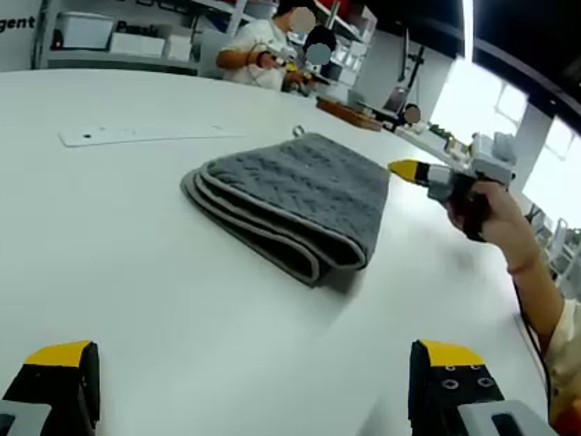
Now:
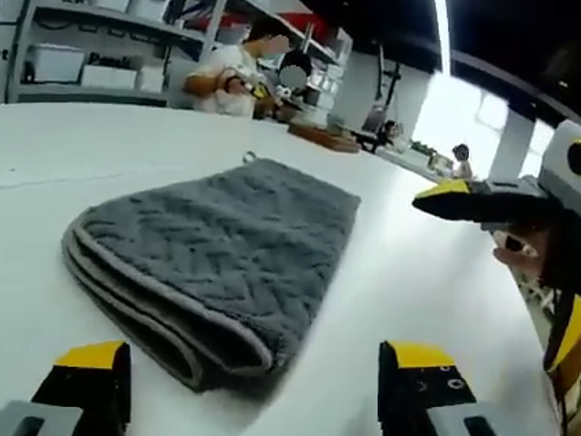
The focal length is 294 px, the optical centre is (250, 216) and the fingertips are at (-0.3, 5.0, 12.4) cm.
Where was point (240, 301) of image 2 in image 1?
[335, 228]
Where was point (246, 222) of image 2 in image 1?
[321, 181]
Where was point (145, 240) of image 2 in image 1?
[261, 188]
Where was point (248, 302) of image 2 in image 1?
[339, 229]
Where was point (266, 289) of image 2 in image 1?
[347, 224]
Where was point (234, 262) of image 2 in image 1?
[322, 206]
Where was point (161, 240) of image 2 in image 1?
[271, 188]
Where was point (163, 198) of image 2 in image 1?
[258, 159]
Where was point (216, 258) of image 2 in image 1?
[310, 203]
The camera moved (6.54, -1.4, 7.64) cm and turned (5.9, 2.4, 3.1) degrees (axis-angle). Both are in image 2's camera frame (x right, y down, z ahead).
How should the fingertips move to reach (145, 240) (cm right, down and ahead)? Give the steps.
In image 1: (261, 188)
Lens distortion: small
Corrected for the turn = (261, 188) rotated by (-5.9, -2.4, -3.1) degrees = (248, 218)
Parallax in x = 248 - 145 = 103 px
Pixels from centre = 248 - 250 = -2 px
Depth = (focal length * move right - pixels from centre * move ahead) / parallax = (294 * 6.54 - (-2) * 7.64) / 103 = (1922.76 - (-15.28)) / 103 = 1938.04 / 103 = 18.8 cm
Right of the camera ~ -7.0 cm
Down from the camera ~ 1.6 cm
From the fingertips = (right, down, depth) - fingertips = (-7.0, 1.6, 18.8) - (-0.3, 5.0, 12.4) = (-6.7, -3.4, 6.4) cm
Is that point where the fingertips would close? no
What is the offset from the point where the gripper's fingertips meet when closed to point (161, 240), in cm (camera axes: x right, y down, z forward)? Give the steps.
In image 1: (271, 188)
Lens distortion: small
Corrected for the turn = (271, 188) rotated by (-5.9, -2.4, -3.1) degrees = (258, 218)
Parallax in x = 258 - 161 = 97 px
Pixels from centre = 258 - 250 = 8 px
Depth = (focal length * move right - pixels from centre * move ahead) / parallax = (294 * 6.54 - 8 * 7.64) / 97 = (1922.76 - 61.12) / 97 = 1861.64 / 97 = 19.2 cm
Right of the camera ~ -6.1 cm
Down from the camera ~ 1.6 cm
From the fingertips = (right, down, depth) - fingertips = (-6.1, 1.6, 19.2) - (-0.3, 5.0, 12.4) = (-5.8, -3.4, 6.8) cm
Is that point where the fingertips would close? no
